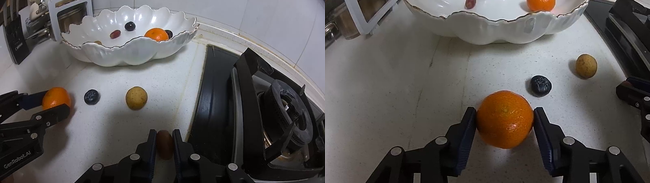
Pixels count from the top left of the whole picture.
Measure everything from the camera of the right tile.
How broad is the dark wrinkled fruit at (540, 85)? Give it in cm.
2.1

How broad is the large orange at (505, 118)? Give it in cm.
4.1

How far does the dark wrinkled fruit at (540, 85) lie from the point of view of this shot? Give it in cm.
14.8

